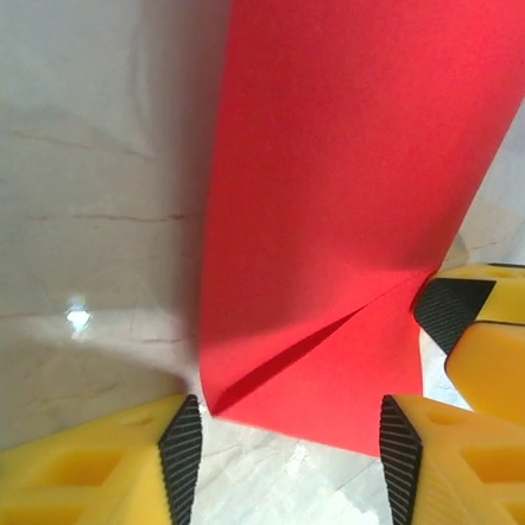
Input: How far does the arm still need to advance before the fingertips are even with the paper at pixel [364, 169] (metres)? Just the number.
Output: 0.023
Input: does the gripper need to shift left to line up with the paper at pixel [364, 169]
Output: nope
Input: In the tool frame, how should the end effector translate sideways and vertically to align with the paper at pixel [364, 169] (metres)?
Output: 0.015 right, then 0.044 up
